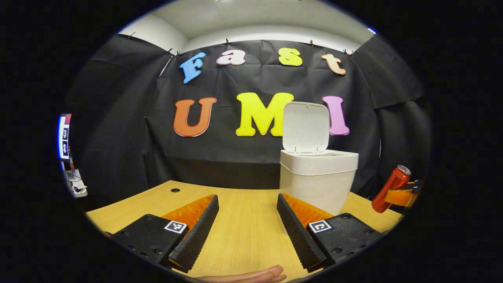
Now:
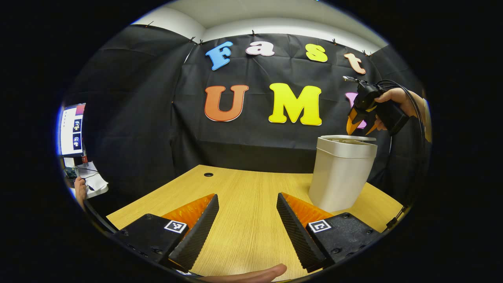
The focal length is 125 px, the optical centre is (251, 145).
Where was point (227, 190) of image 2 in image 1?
hidden
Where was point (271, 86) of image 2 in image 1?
[238, 97]
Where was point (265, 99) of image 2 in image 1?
[232, 111]
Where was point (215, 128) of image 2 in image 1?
[183, 144]
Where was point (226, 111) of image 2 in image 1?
[194, 125]
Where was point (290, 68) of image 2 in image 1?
[260, 76]
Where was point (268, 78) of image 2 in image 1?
[236, 89]
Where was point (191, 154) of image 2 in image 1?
[162, 169]
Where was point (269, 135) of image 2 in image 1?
[236, 150]
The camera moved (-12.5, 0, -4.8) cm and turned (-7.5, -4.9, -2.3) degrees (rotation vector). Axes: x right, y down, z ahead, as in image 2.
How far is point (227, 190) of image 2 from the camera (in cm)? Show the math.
In image 1: hidden, so can't triangulate
Estimated depth: about 48.0 cm
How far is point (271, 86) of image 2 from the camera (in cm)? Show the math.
In image 1: (238, 97)
Lens distortion: too large to triangulate
Estimated depth: about 69.3 cm
